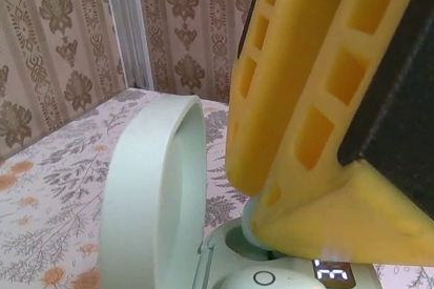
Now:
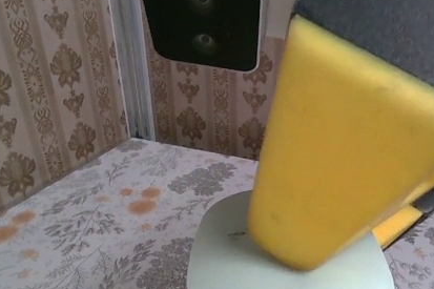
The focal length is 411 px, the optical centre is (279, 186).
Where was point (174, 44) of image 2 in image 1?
moved
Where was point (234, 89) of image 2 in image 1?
[233, 34]
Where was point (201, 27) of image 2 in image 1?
moved
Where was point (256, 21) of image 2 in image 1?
moved
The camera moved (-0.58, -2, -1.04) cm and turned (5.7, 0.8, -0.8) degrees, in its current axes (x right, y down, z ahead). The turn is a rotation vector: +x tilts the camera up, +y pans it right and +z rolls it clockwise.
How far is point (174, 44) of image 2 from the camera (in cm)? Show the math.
Same point in image 1: it moved, so can't triangulate
Depth ~ 15.5 cm
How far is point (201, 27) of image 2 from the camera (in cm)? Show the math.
Same point in image 1: it moved, so can't triangulate
Depth ~ 14.6 cm
